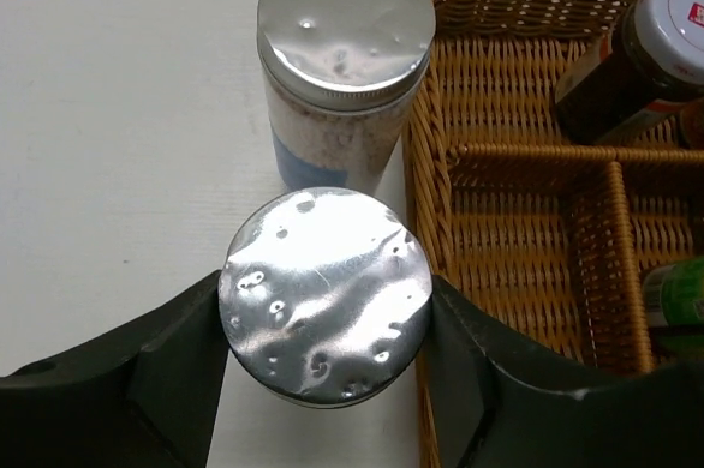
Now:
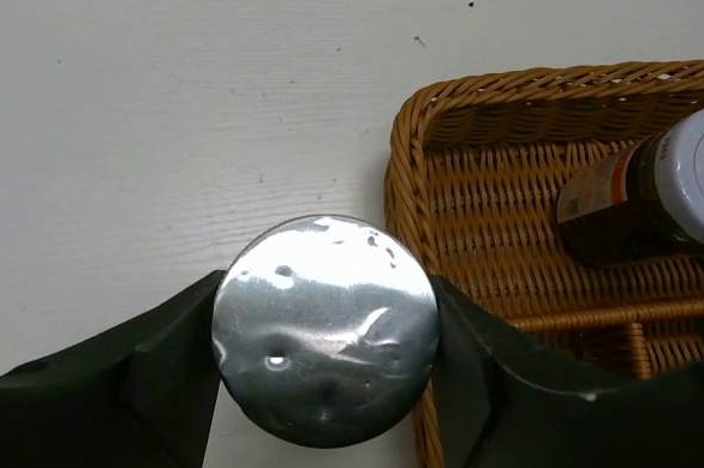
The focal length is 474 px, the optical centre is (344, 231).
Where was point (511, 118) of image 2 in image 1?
[516, 2]
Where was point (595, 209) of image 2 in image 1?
[586, 76]
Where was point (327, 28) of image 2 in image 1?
out of view
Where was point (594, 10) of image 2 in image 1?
out of view
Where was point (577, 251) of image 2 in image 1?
[571, 128]
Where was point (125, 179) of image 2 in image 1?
[175, 41]
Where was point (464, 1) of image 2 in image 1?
out of view
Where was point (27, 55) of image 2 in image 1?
out of view
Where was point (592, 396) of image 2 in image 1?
on the gripper
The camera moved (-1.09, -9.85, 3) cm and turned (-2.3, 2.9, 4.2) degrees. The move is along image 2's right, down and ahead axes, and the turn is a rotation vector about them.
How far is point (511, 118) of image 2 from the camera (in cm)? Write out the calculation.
In image 1: (516, 2)
Lens distortion: small
Without the rotation = (516, 2) rotated by (2.3, -2.9, -4.2) degrees = (475, -29)
Shift in y = -29 - 118 = -147 px
Pixels from centre = -29 - 231 = -260 px
Depth = (focal length * move down - pixels from centre * move ahead) / shift = (474 * (-9.85) - (-260) * 3) / (-147) = (-4668.9 - (-780)) / (-147) = -3888.9 / (-147) = 26.5 cm
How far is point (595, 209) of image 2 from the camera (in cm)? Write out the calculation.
In image 1: (586, 76)
Lens distortion: small
Without the rotation = (586, 76) rotated by (2.3, -2.9, -4.2) degrees = (547, 42)
Shift in y = 42 - 209 = -167 px
Pixels from centre = 42 - 231 = -189 px
Depth = (focal length * move down - pixels from centre * move ahead) / shift = (474 * (-9.85) - (-189) * 3) / (-167) = (-4668.9 - (-567)) / (-167) = -4101.9 / (-167) = 24.6 cm
